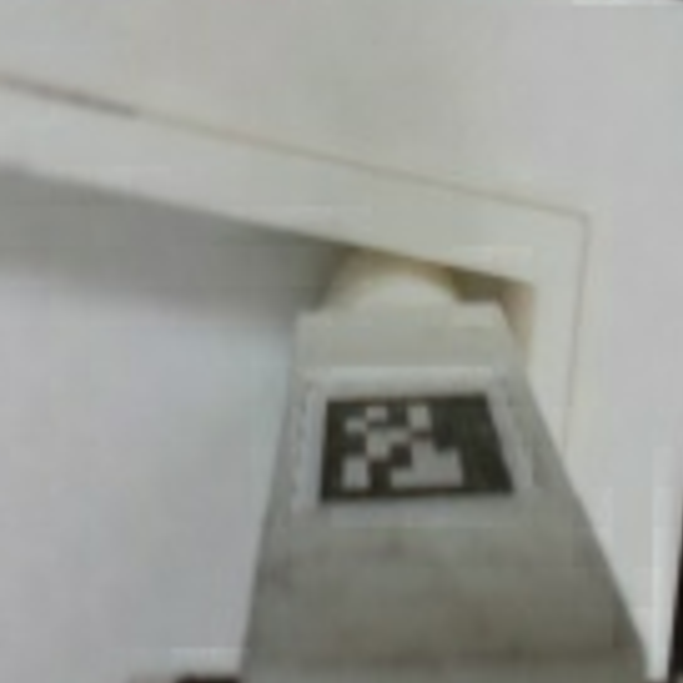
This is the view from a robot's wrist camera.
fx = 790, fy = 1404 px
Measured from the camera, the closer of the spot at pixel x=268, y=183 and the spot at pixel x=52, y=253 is the spot at pixel x=268, y=183.
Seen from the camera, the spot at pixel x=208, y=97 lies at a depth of 12.0 centimeters.
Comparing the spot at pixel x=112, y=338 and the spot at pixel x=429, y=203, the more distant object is the spot at pixel x=112, y=338.
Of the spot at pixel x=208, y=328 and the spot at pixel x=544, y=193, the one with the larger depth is the spot at pixel x=208, y=328.
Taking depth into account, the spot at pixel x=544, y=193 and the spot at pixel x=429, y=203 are 1.8 centimeters apart.
